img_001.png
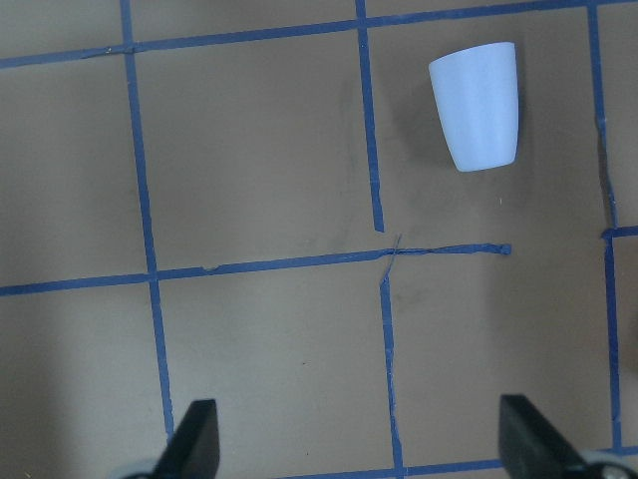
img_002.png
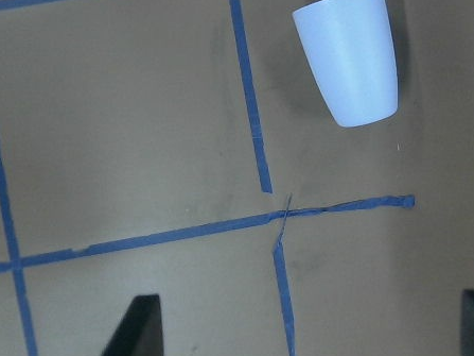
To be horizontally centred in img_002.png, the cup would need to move left.
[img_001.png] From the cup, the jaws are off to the left as seen in the photo.
